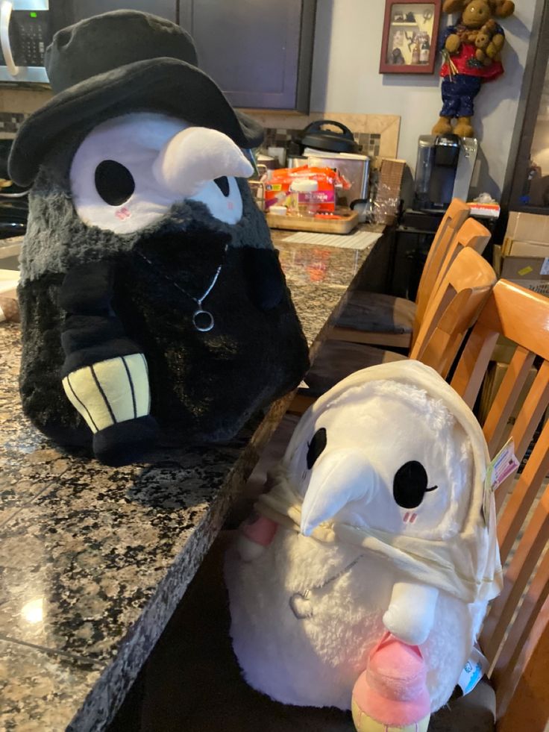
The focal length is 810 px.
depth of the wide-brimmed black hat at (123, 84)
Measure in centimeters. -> 85.4 cm.
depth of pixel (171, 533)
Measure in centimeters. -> 85.5 cm.
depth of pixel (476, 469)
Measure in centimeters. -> 101.3 cm.
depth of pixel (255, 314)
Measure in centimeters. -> 98.4 cm.
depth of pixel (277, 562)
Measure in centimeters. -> 106.1 cm.
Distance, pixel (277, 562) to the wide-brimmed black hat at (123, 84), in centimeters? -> 61.1 cm.
